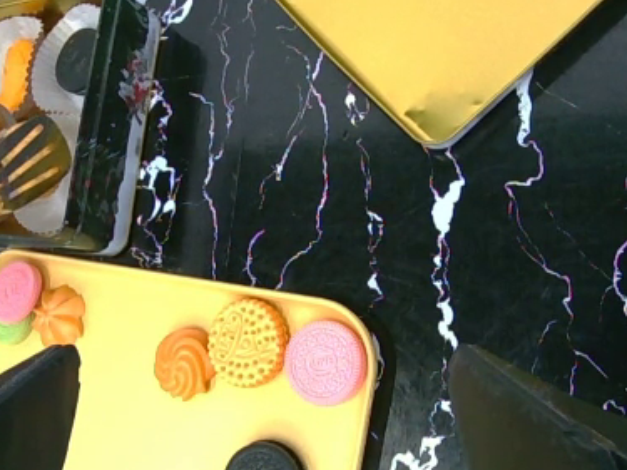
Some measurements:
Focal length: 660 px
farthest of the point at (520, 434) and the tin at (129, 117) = The tin at (129, 117).
